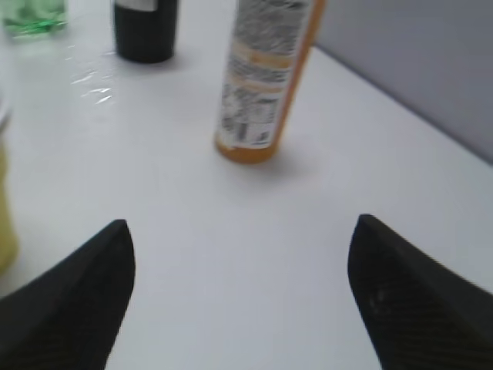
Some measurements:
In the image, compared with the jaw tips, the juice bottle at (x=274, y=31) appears higher.
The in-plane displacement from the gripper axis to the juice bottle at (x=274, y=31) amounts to 2 centimetres right and 6 centimetres up.
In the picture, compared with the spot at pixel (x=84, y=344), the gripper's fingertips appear higher.
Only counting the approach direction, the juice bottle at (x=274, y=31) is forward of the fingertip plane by 13 centimetres.
